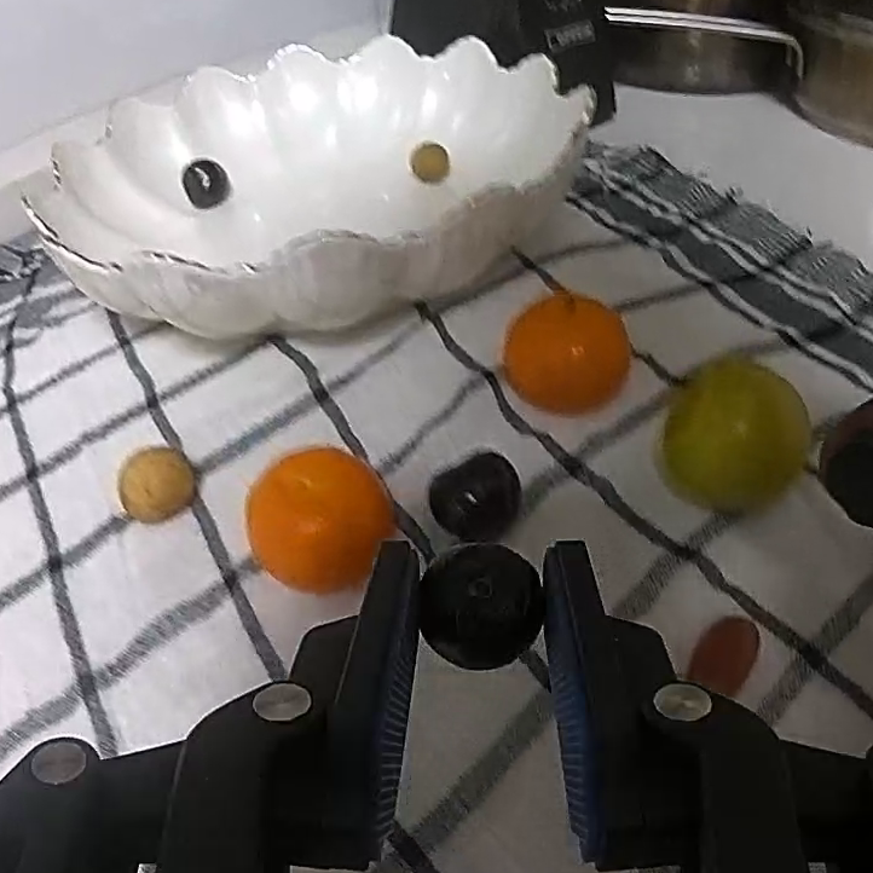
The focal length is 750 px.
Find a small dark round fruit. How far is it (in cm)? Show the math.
Location: (478, 590)
Edge pixels: (481, 544), (481, 670)
Span in pixels = 670 − 544 = 126 px
True span ≈ 2.1 cm
Depth = focal length × true span ÷ span in pixels = 750 × 2.1 ÷ 126 = 12.5 cm
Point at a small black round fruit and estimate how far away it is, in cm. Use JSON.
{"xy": [202, 181], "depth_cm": 40.1}
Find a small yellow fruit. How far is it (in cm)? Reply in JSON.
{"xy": [156, 481], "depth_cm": 23.4}
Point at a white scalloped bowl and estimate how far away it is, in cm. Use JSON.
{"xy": [323, 236], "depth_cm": 24.0}
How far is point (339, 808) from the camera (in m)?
0.07
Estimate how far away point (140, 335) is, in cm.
33.0
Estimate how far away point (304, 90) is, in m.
0.45
